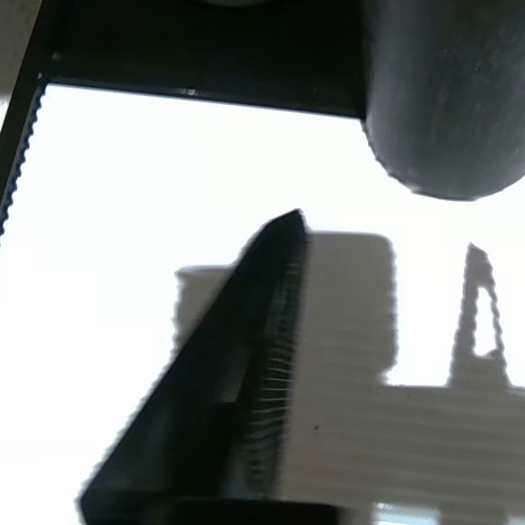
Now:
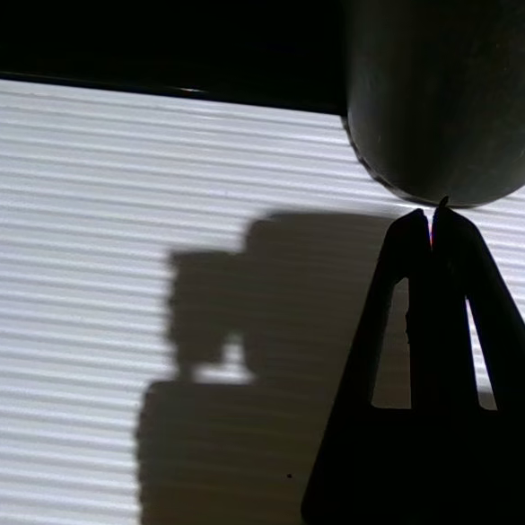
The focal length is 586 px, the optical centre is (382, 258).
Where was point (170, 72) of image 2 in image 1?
[211, 81]
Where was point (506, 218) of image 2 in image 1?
[503, 210]
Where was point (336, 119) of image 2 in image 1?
[357, 122]
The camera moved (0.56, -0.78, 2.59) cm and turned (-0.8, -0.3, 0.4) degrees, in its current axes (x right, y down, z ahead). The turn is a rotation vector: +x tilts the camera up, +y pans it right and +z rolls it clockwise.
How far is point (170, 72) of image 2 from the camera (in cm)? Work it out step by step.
Match in image 1: (211, 81)
Lens distortion: small
Corrected for the turn = (211, 81) rotated by (0.8, 0.3, -0.4) degrees = (212, 74)
Disparity in x = 212 − 170 = 42 px
Pixels from centre = 212 − 382 = -170 px
Depth = (focal length × move right − pixels from centre × move ahead) / disparity = (586 × 0.56 − (-170) × 2.59) / 42 = (328.16 − (-440.3)) / 42 = 768.46 / 42 = 18.3 cm
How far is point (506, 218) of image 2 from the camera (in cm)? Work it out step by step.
Match in image 1: (503, 210)
Lens distortion: small
Corrected for the turn = (503, 210) rotated by (0.8, 0.3, -0.4) degrees = (506, 201)
Disparity in y = 201 − 218 = -17 px
Pixels from centre = 201 − 258 = -57 px
Depth = (focal length × move down − pixels from centre × move ahead) / disparity = (586 × (-0.78) − (-57) × 2.59) / (-17) = (-457.08 − (-147.63)) / (-17) = -309.45 / (-17) = 18.2 cm
